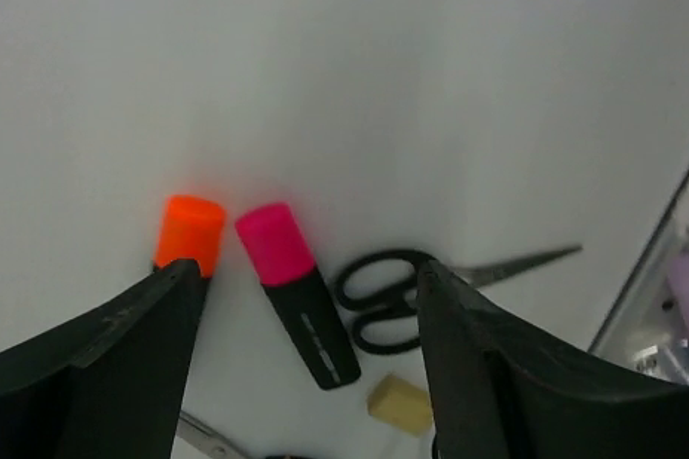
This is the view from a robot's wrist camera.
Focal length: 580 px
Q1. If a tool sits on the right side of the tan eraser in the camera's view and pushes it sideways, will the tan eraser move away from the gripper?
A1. No.

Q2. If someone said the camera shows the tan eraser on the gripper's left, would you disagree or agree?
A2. Disagree.

